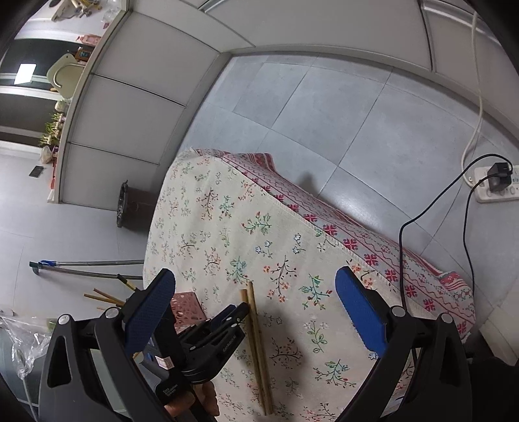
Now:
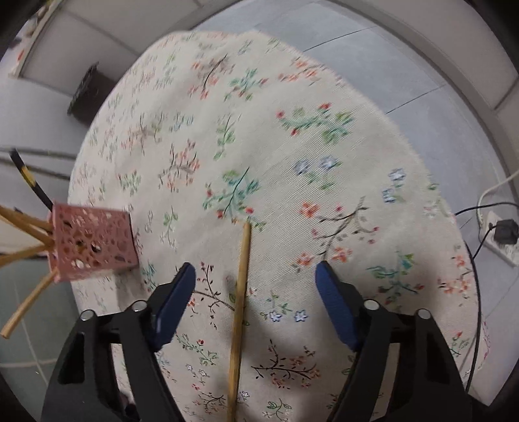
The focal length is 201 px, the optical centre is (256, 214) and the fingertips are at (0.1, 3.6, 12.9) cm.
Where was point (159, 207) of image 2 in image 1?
[209, 285]
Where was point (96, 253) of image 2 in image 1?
[180, 316]
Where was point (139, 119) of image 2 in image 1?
[182, 237]
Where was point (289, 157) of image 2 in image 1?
[252, 246]
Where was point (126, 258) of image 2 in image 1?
[198, 317]
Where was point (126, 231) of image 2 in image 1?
[195, 302]
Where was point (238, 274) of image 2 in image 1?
[249, 307]
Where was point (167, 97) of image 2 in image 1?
[191, 222]
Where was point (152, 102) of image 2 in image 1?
[184, 225]
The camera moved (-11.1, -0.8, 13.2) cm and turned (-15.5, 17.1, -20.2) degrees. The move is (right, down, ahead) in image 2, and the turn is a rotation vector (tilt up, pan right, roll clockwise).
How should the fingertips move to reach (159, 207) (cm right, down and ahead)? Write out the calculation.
In image 1: (209, 285)
Lens distortion: small
With the camera's turn undone = (209, 285) rotated by (15.5, -17.1, 20.2) degrees = (129, 201)
Disparity in x = 129 - 159 = -30 px
Pixels from centre = 129 - 256 = -127 px
Depth = (focal length × move right - pixels from centre × move ahead) / disparity = (201 × (-11.1) - (-127) × 13.2) / (-30) = (-2231.1 - (-1676.4)) / (-30) = -554.7 / (-30) = 18.5 cm
Right of the camera ≈ -9.7 cm
Down from the camera ≈ -0.7 cm
Offset = (right, down, depth) - fingertips = (-9.7, -0.7, 18.5) - (0.1, 3.6, 12.9) = (-9.8, -4.3, 5.6) cm
Between the fingers? no
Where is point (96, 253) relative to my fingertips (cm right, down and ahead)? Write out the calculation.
In image 1: (180, 316)
Lens distortion: too large to triangulate
Depth by eye ≈ 15.0 cm
Right of the camera ≈ -15.9 cm
Down from the camera ≈ 3.8 cm
Offset = (right, down, depth) - fingertips = (-15.9, 3.8, 15.0) - (0.1, 3.6, 12.9) = (-16.0, 0.2, 2.1) cm
Between the fingers? no
